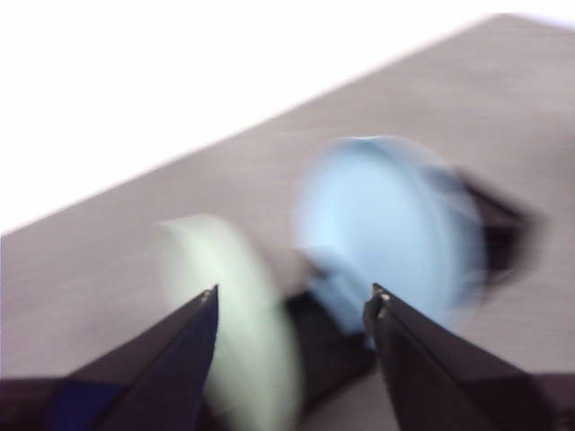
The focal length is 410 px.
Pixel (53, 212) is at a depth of 0.695 metres.
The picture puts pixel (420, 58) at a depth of 0.864 metres.
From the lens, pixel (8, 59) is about 0.571 metres away.
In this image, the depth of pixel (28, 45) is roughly 0.574 metres.
